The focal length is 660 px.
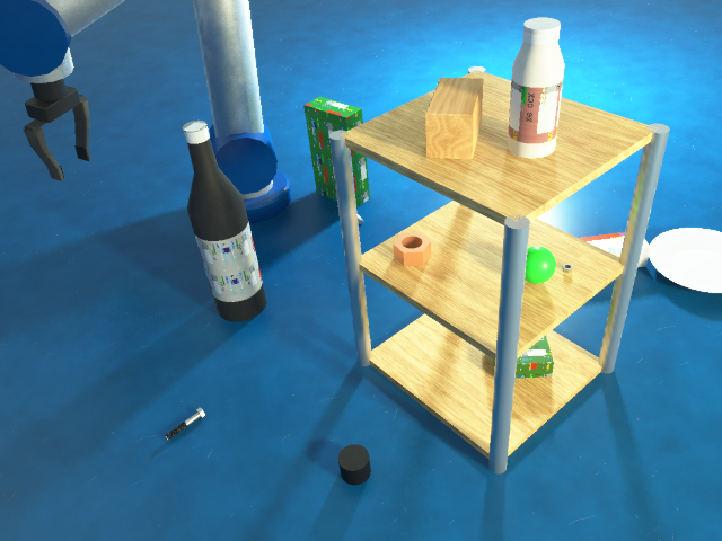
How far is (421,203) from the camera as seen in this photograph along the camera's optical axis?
3.879ft

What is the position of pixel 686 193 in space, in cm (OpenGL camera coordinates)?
(56.3, 13.4, -113.8)

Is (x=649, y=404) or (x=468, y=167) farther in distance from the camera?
(x=649, y=404)

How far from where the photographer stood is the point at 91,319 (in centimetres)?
101.0

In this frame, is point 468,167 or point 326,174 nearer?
point 468,167

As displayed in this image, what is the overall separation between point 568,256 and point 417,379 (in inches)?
9.66

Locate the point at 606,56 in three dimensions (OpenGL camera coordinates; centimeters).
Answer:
(60.2, 52.4, -161.3)

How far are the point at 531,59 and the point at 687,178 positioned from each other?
75.2 cm

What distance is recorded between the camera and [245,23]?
100.6 centimetres

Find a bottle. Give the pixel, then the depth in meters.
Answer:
(536, 90), 0.572 meters

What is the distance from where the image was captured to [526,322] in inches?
26.76

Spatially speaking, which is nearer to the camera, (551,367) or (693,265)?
(551,367)

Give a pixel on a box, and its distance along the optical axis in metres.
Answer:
[319, 130], 1.132 metres

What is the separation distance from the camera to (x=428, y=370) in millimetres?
860

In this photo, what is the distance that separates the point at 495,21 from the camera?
1865 millimetres

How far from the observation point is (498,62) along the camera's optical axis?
164.2 cm

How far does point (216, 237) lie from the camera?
880mm

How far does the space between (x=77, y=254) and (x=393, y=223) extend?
0.554 meters

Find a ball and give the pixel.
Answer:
(539, 265)

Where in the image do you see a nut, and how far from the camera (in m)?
(412, 249), 0.758 m

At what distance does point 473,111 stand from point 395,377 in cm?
38.8
